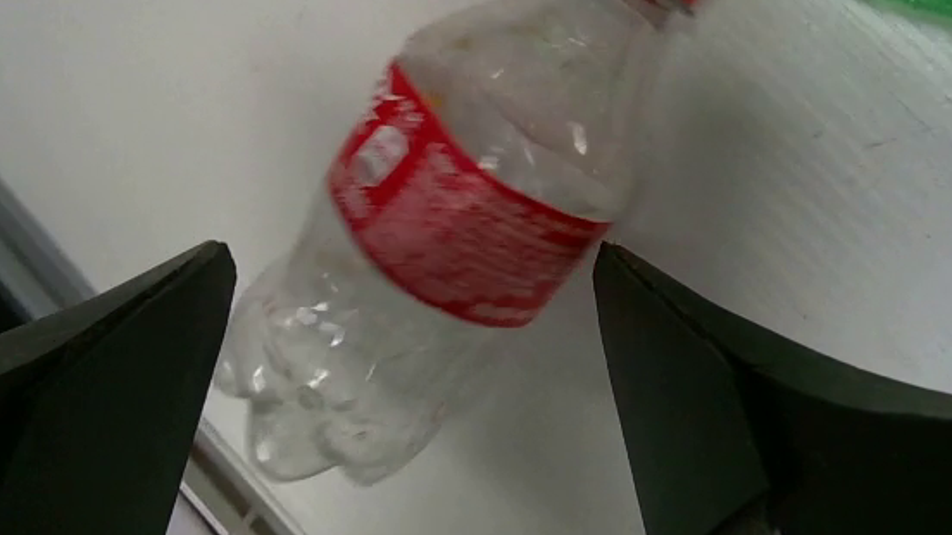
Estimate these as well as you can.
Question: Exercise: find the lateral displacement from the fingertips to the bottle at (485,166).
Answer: Right: 0.6 inches.

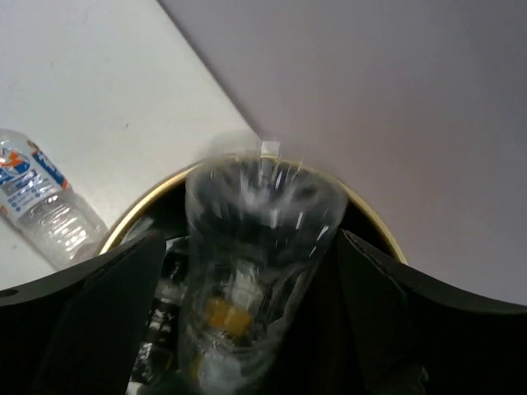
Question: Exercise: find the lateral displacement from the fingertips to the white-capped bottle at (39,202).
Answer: Left: 8.8 inches.

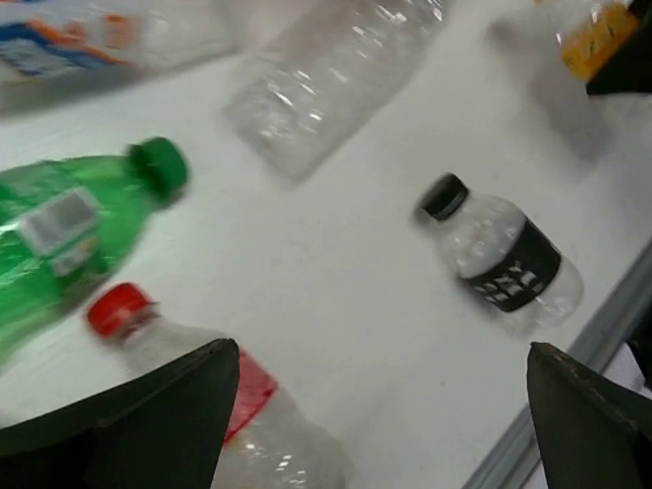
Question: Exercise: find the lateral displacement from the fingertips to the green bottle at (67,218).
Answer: Left: 5.3 inches.

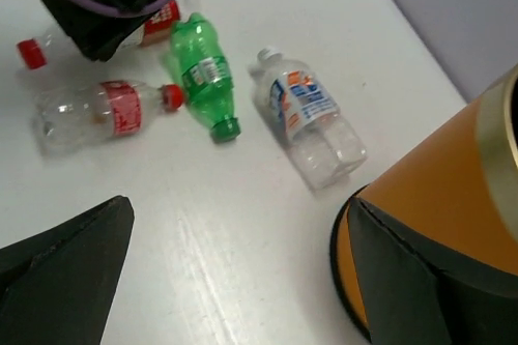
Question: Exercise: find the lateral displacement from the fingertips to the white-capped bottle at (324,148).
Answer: Right: 3.4 inches.

